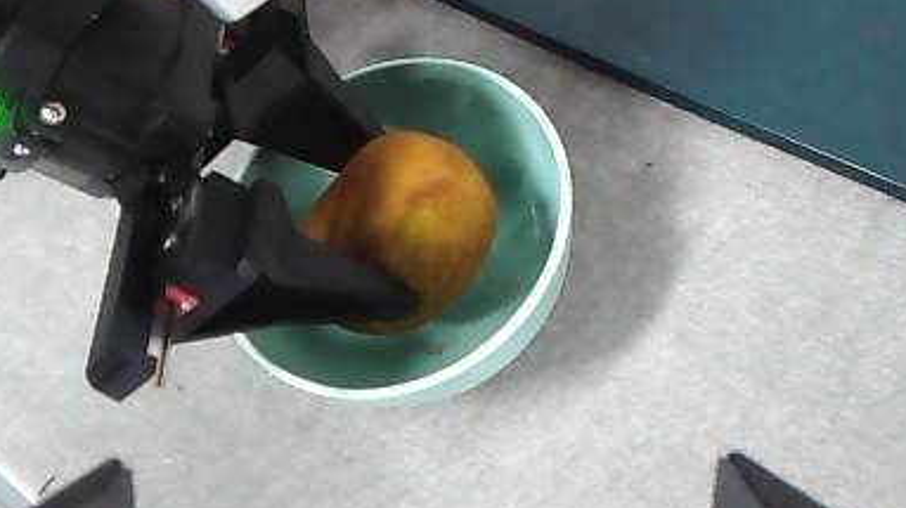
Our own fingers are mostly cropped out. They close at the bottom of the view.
The fruit at pixel (408, 220) — depth? Round it.
Roughly 31 cm.

Tell me if the tool tip is pointed at the fruit at pixel (408, 220) with no more than 2 cm of miss. Reply YES or NO.
NO.

